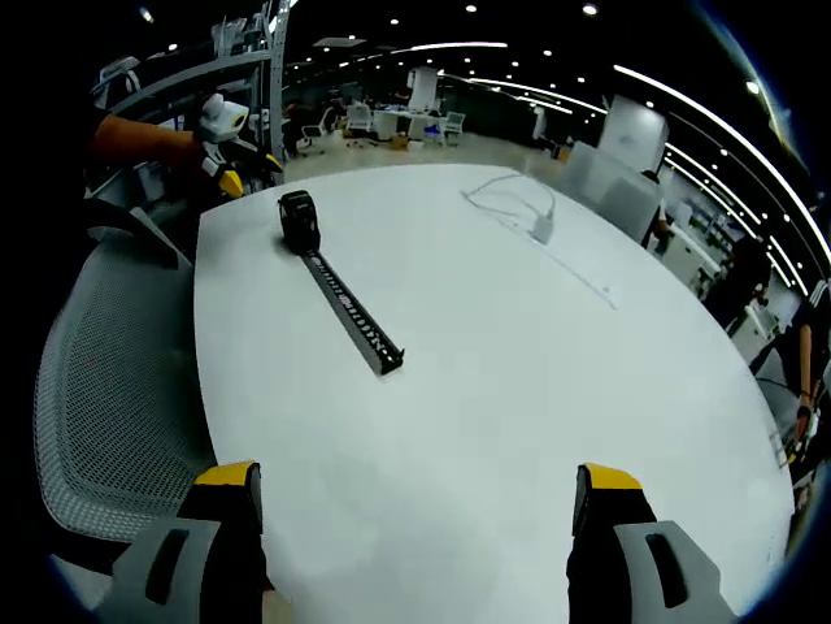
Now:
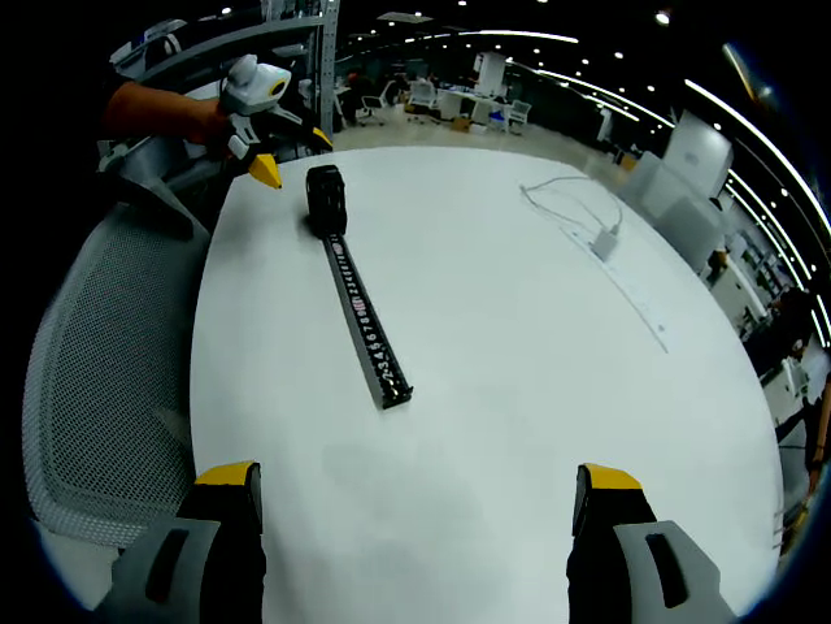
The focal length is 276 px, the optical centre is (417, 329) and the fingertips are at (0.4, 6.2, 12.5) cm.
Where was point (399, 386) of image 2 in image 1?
[393, 353]
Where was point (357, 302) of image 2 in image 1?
[344, 299]
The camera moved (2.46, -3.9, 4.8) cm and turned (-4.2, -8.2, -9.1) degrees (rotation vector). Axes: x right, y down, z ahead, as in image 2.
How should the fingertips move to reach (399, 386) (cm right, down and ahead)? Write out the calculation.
In image 1: (393, 353)
Lens distortion: small
Without the rotation = (393, 353) rotated by (4.2, 8.2, 9.1) degrees = (431, 332)
Shift in y = 332 - 386 = -54 px
Pixels from centre = 332 - 329 = 3 px
Depth = (focal length * move down - pixels from centre * move ahead) / shift = (276 * (-3.9) - 3 * 4.8) / (-54) = (-1076.4 - 14.4) / (-54) = -1090.8 / (-54) = 20.2 cm
Right of the camera = (x - centre x) * depth / focal length = (399 - 417) * 20.2 / 276 = -1.3 cm
Down from the camera = (y - centre y) * depth / focal length = (386 - 329) * 20.2 / 276 = 4.2 cm
From the fingertips = (right, down, depth) - fingertips = (-1.3, 4.2, 20.2) - (0.4, 6.2, 12.5) = (-1.7, -2.0, 7.7) cm
Between the fingers? no
